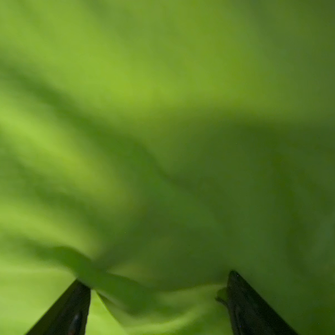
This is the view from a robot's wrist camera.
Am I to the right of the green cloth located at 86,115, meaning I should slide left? Yes
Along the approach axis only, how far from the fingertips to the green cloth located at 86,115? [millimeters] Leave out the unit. 16
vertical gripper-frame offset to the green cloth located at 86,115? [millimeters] up by 73
